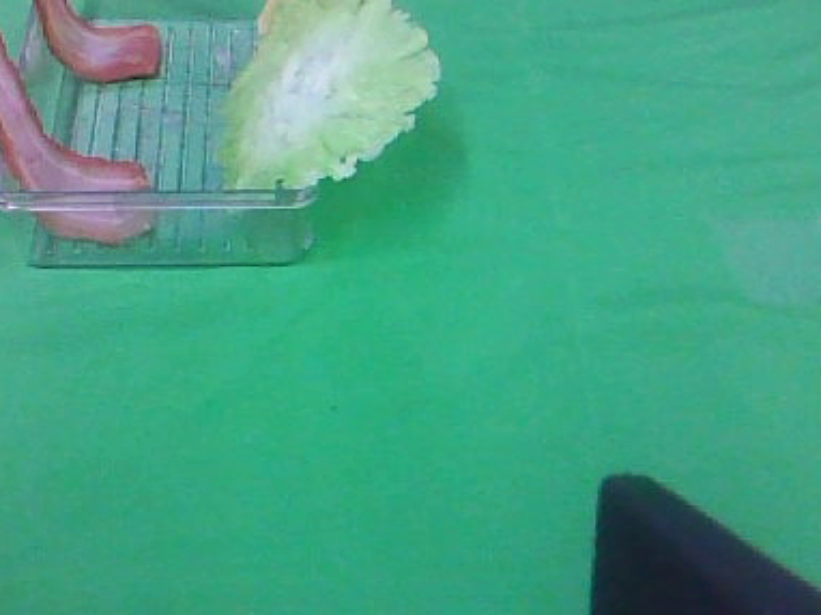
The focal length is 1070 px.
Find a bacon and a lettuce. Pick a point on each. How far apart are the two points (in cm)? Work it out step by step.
Bacon: pixel (95, 52), depth ≈ 53.2 cm
Lettuce: pixel (340, 74), depth ≈ 45.1 cm
Gap in the image plane ≈ 11.9 cm
Depth gap = 53.2 - 45.1 = 8.1 cm
Total distance = √(gap in the image plane² + depth gap²) = √(11.9² + 8.1²) = 14.4 cm
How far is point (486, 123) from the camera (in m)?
0.514
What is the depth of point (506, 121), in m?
0.515
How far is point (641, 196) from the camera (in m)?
0.482
